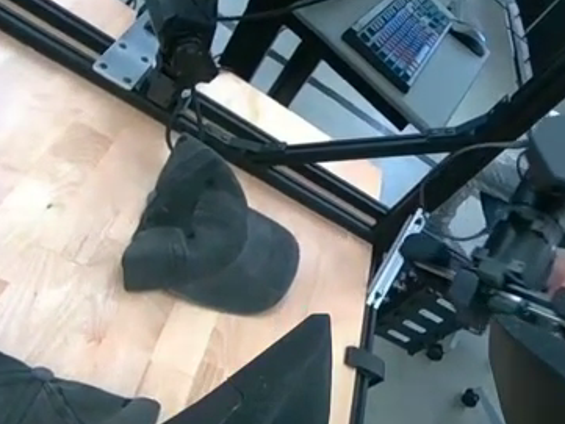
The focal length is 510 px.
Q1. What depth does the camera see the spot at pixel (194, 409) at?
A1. Depth: 0.068 m.

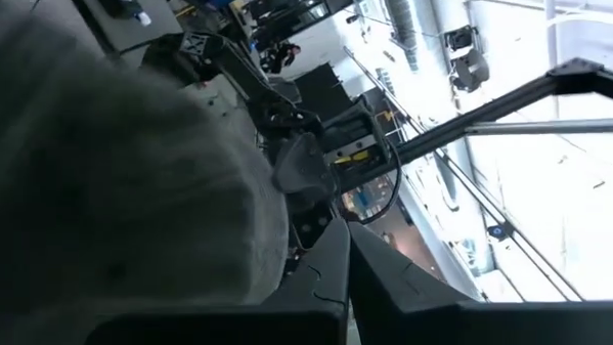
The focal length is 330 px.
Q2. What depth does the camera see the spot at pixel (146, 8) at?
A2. Depth: 1.109 m.

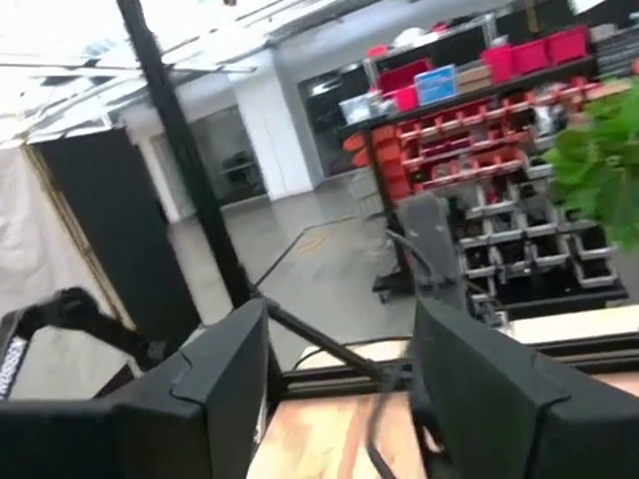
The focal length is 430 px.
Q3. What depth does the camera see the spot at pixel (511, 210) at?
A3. Depth: 2.235 m.

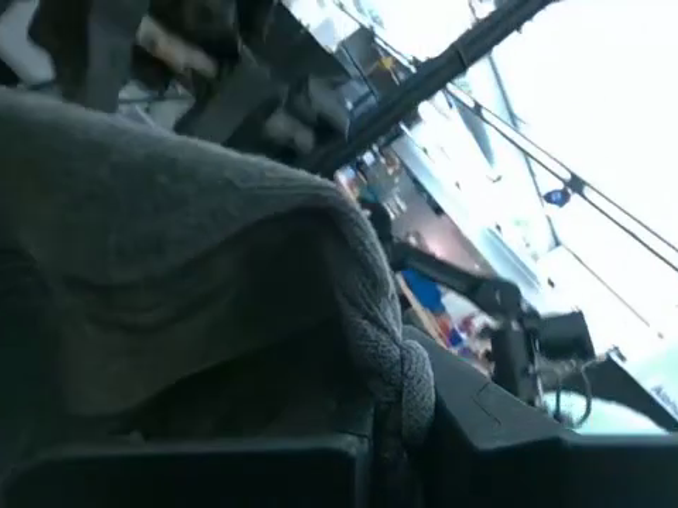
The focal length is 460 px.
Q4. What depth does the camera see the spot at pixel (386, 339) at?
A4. Depth: 0.083 m.

